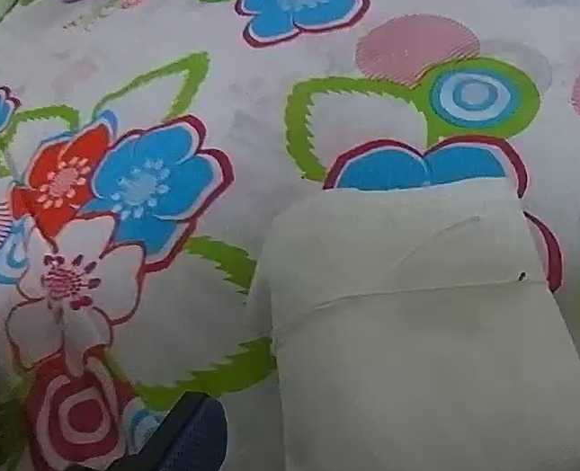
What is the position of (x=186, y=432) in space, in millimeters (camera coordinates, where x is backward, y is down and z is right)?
(-101, 37, -21)

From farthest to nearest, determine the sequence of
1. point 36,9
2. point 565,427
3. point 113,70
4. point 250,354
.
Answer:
point 36,9 → point 113,70 → point 250,354 → point 565,427

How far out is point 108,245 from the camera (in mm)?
202

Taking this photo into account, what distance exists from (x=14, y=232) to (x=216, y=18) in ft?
0.510

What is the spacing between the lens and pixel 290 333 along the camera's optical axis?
12.6 centimetres

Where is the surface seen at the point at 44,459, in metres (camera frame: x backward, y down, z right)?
(-0.154, 0.068, -0.082)

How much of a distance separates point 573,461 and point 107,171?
0.673 ft

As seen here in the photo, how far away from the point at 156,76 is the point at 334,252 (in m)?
0.178

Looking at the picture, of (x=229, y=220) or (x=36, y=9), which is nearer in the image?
(x=229, y=220)

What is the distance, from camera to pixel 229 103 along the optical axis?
234mm

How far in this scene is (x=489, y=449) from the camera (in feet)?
0.339

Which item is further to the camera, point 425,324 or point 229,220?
point 229,220

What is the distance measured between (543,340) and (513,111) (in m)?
0.104

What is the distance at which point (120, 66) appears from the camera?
0.944 feet

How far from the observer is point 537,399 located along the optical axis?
10.8cm

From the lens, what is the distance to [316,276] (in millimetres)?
130

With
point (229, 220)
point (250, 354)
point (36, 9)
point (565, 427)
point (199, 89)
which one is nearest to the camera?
point (565, 427)

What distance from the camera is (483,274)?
12.5 centimetres

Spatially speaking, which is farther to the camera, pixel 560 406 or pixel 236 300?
pixel 236 300

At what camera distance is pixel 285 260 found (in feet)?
0.447

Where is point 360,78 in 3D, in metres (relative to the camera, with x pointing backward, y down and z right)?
(-0.221, -0.065, 0.027)

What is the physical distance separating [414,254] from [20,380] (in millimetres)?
143

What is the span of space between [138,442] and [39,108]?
217 millimetres
